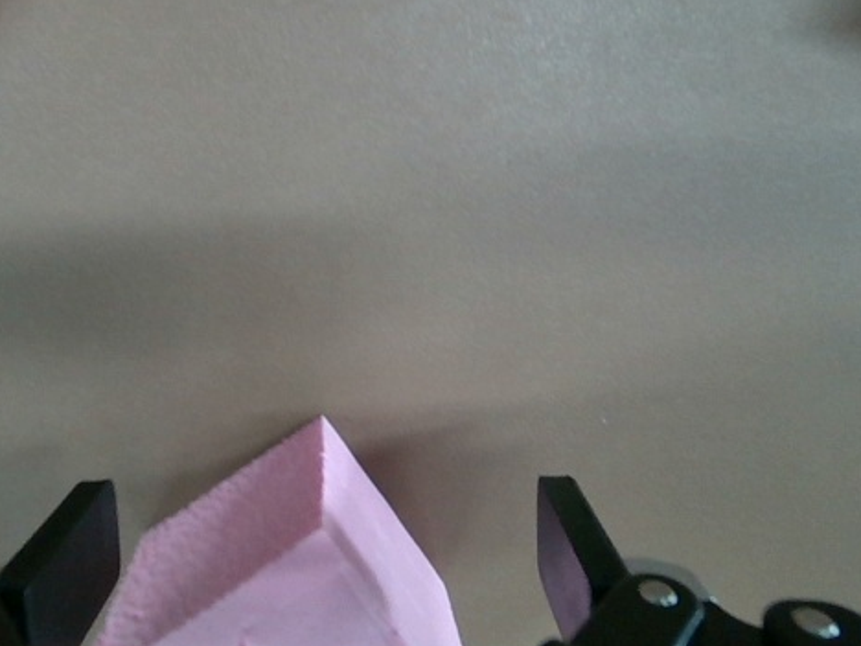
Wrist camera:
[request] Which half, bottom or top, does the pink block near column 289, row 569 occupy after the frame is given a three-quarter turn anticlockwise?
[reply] top
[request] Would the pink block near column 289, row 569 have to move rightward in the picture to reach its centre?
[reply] yes
